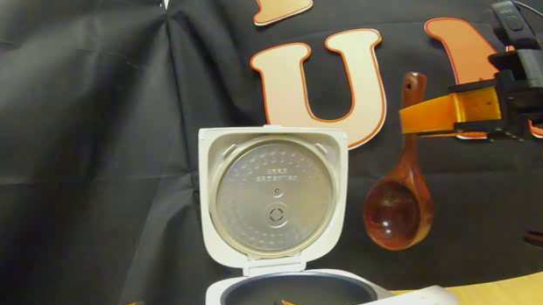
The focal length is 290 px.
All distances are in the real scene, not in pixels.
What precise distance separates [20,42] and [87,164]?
424 millimetres

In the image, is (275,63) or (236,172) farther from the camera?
(275,63)

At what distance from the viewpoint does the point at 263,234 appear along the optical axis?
0.447m

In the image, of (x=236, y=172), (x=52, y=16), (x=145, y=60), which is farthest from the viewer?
(x=145, y=60)

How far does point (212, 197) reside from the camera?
0.420 meters

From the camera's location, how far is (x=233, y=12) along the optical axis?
0.840 metres

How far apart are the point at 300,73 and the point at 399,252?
0.545 meters

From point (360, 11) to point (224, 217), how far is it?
0.644 metres

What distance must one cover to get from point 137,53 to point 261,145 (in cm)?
66.0

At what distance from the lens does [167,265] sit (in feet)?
2.194

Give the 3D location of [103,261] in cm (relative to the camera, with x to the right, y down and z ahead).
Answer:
(-39.8, 29.6, 53.7)

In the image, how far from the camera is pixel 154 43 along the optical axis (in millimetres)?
891

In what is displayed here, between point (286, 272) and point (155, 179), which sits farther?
point (155, 179)

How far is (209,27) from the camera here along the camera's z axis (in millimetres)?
892

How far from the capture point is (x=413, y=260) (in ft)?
1.862

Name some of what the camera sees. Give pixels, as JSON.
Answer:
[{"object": "wooden spoon", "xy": [400, 201]}, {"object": "dark inner pot", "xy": [306, 296]}]

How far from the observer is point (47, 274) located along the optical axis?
404 millimetres

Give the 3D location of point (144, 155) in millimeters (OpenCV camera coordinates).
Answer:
(-352, 4, 722)
